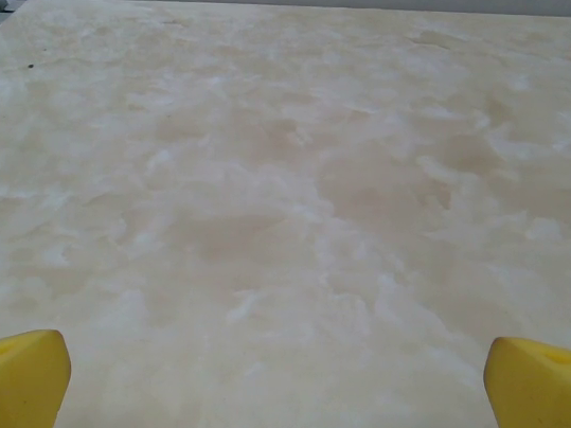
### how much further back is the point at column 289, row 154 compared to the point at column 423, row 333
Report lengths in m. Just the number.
0.07

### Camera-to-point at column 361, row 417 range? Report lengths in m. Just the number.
0.15

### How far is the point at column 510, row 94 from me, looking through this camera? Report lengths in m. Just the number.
0.29

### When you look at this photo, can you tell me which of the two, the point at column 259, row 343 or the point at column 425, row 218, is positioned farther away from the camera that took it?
point at column 425, row 218

